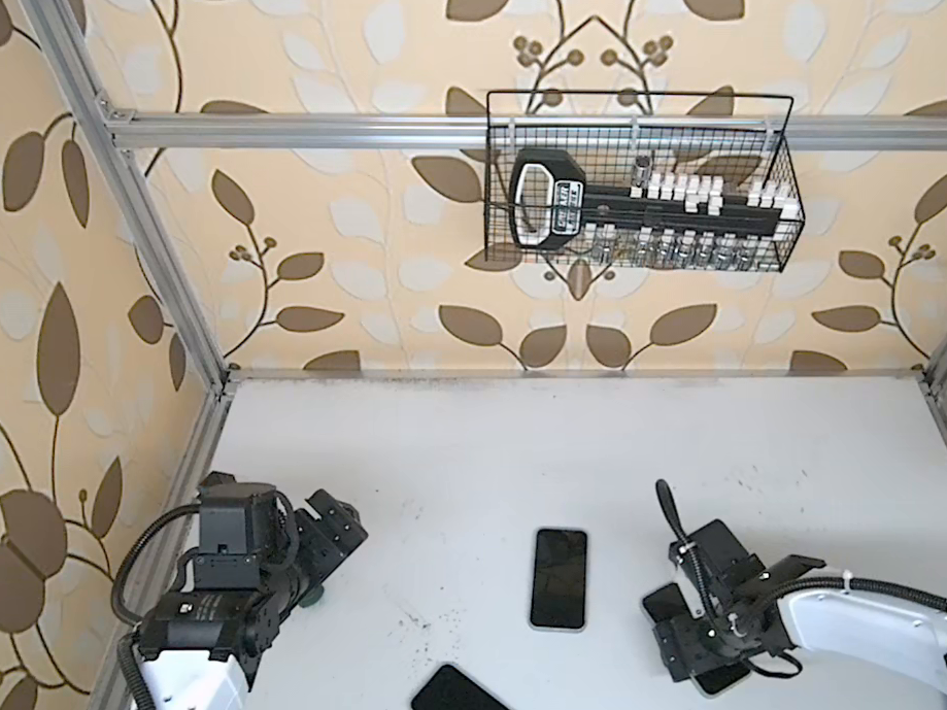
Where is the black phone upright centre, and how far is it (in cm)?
(559, 575), 98.7 cm
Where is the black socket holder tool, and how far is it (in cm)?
(668, 220), 84.6 cm
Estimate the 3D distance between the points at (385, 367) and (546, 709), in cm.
63.0
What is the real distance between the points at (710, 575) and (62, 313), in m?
0.79
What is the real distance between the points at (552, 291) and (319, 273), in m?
0.34
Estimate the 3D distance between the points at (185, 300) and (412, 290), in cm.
34.0
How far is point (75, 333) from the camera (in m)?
0.91
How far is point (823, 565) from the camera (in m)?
0.67
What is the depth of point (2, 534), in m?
0.79
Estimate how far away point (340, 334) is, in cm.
120.3
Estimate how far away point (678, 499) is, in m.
0.84
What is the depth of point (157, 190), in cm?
101.5
